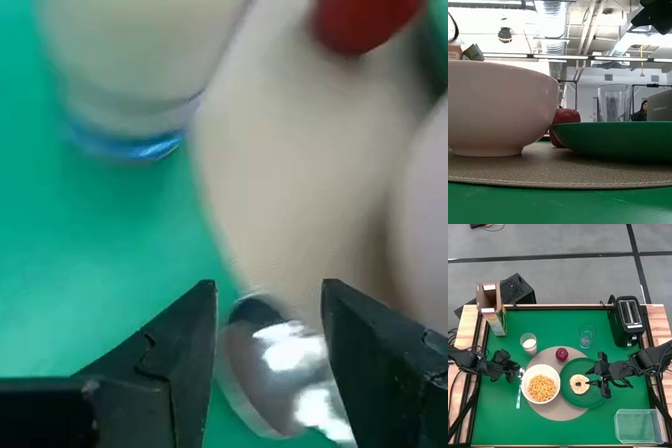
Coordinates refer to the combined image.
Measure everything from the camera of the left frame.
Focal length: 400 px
The z-distance from the camera to the silver spoon seen at column 281, row 365 is 16.6 cm.
To face the silver spoon seen at column 281, row 365 head-on, the hand should translate 1.0 cm right and 5.4 cm down.
